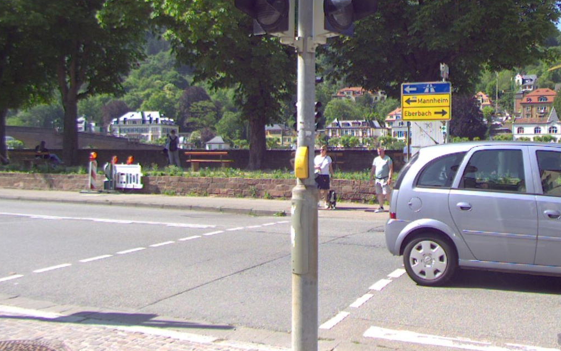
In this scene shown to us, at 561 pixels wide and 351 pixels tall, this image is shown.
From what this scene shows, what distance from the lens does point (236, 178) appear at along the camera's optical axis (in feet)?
62.7

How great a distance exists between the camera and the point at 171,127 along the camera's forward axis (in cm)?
2648

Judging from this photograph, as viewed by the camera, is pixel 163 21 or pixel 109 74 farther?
pixel 109 74

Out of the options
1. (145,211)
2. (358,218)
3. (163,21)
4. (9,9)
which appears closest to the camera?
(358,218)

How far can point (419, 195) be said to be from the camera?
238 inches

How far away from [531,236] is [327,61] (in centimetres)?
1732

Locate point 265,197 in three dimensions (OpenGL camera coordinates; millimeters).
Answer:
(-441, -669, -17489)

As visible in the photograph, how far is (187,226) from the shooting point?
10978 millimetres

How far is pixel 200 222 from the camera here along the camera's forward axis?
11.5 m

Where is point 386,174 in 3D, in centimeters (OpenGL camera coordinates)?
(124, 1, -626)

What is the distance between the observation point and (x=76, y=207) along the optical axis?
1516 centimetres

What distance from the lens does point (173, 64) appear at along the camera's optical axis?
920 inches

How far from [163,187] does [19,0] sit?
1173cm

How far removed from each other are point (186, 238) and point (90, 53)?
22361 mm

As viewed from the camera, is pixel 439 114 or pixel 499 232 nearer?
pixel 499 232

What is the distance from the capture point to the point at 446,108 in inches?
606

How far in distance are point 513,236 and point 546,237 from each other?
329mm

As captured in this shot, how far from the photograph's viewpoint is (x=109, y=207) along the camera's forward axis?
1533 cm

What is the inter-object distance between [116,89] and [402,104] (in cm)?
2065

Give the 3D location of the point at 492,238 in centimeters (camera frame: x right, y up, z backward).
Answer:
(230, -66, -571)

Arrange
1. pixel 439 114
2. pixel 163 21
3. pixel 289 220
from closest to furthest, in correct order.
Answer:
1. pixel 289 220
2. pixel 439 114
3. pixel 163 21

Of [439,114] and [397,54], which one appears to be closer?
[439,114]

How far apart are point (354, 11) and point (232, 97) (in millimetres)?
21902
